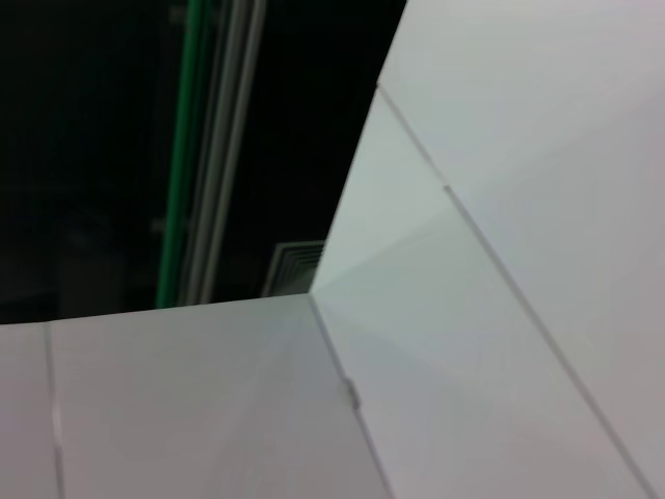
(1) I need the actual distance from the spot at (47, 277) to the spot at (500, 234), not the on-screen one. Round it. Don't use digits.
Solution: Two hundred forty centimetres.
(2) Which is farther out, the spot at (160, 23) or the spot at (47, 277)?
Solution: The spot at (47, 277).
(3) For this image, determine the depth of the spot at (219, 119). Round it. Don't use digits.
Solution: Two hundred twenty-five centimetres.
